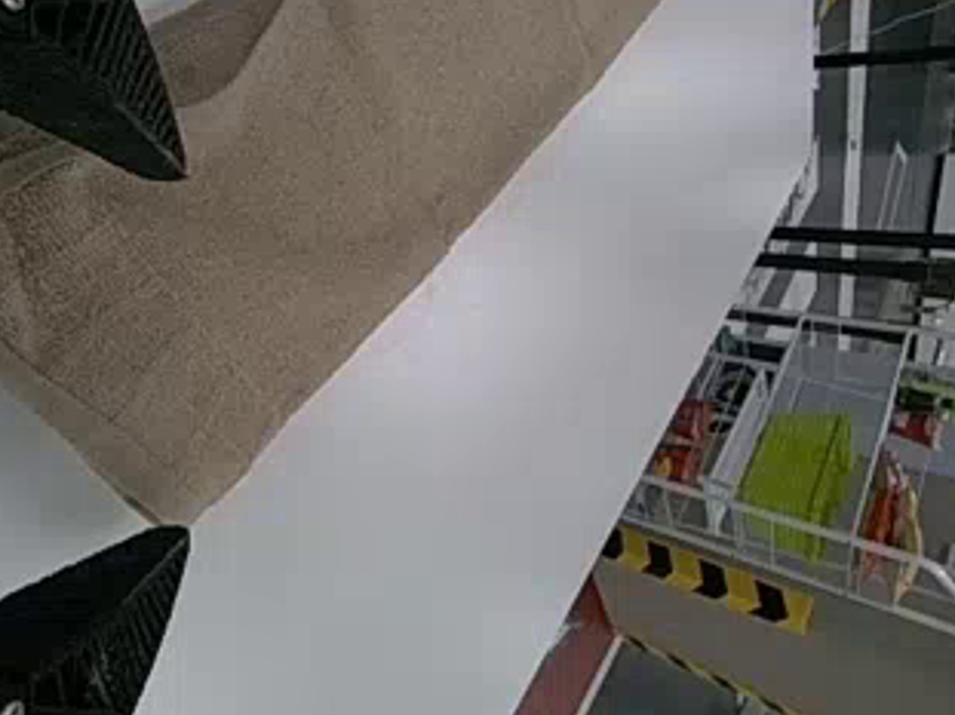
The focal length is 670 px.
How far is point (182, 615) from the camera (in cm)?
29.6
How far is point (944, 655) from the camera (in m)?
1.87
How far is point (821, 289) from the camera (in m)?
5.46
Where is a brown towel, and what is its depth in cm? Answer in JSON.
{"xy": [161, 305], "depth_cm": 25.5}
